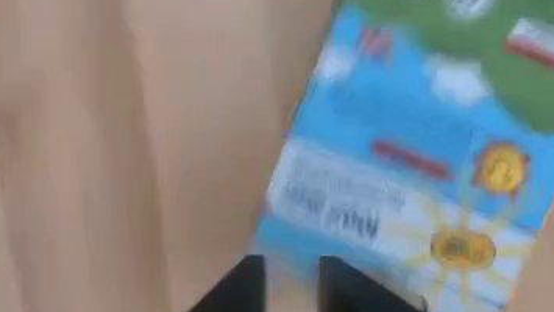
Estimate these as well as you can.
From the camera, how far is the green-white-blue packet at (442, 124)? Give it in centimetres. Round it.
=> 13
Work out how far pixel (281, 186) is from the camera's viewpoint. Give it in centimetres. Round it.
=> 13
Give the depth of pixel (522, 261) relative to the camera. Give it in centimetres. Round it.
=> 13
